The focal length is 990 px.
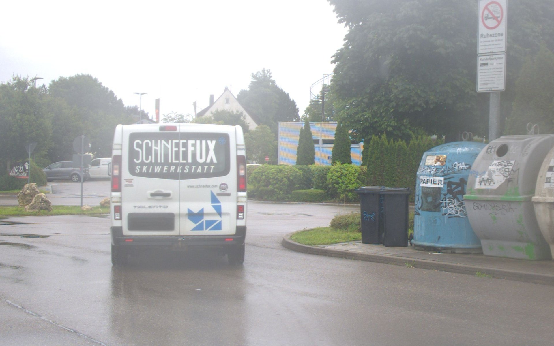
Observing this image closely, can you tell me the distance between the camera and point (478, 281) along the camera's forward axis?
1213 cm

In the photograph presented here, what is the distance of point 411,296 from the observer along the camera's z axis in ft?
35.4

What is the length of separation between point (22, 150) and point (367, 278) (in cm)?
4592

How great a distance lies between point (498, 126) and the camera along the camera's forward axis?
1838cm

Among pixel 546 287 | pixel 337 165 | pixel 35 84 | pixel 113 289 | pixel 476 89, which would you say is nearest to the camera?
pixel 546 287

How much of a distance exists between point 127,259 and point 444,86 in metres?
7.57

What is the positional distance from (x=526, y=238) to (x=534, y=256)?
0.25m

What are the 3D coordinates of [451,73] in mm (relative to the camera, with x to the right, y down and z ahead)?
(3226, -1750, 18074)

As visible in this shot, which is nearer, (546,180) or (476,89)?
(546,180)

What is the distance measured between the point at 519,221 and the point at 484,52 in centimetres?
589

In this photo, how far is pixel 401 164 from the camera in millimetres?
43641

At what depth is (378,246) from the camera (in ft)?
51.1

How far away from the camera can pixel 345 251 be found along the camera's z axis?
14.8 meters

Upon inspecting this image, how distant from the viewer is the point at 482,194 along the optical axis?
13.5 meters

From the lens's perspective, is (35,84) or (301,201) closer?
(301,201)

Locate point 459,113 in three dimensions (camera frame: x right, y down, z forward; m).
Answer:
(3.45, -1.04, 18.44)

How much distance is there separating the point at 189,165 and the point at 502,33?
235 inches

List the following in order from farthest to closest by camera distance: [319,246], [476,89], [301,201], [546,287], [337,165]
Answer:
[337,165], [301,201], [476,89], [319,246], [546,287]

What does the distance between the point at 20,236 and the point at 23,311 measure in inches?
356

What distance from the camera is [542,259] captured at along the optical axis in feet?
42.9

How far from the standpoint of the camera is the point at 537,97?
50.4 ft

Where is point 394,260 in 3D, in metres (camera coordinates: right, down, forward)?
(1.67, 1.27, 13.88)

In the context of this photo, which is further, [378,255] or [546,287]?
[378,255]
